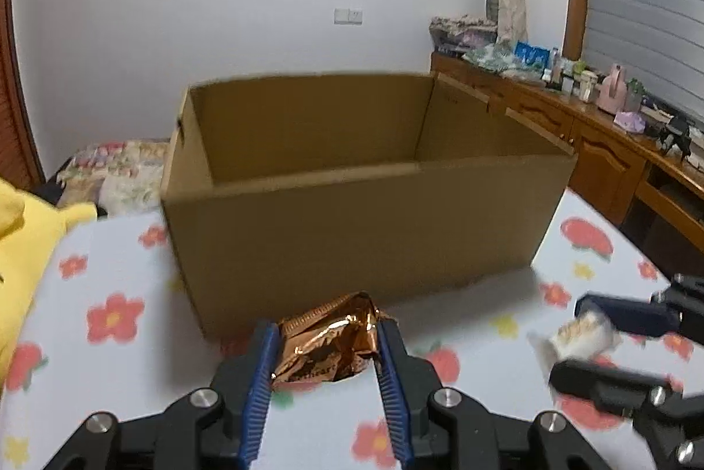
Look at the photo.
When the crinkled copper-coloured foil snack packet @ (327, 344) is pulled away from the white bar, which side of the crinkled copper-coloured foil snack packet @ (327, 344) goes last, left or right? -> right
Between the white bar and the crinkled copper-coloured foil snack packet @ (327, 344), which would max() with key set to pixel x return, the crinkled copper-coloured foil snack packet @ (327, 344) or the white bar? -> the white bar
